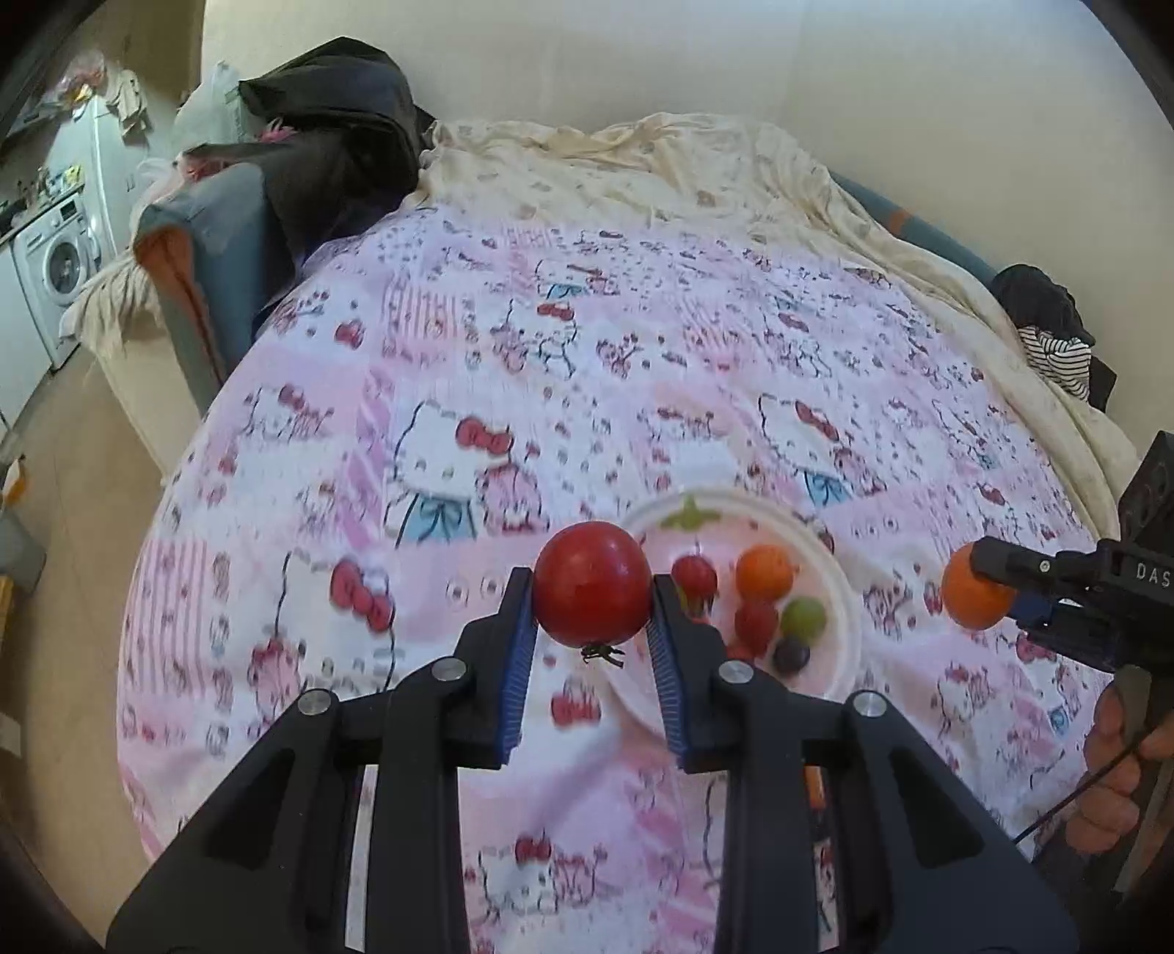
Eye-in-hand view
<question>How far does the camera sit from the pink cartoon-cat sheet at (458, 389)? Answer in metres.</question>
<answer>0.364</answer>
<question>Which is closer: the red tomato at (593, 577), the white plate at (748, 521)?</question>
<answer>red tomato</answer>
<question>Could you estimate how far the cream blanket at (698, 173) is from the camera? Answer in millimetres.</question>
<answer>1049</answer>
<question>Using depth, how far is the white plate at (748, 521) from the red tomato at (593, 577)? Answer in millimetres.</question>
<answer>256</answer>
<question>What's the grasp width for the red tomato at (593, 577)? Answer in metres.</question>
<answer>0.029</answer>
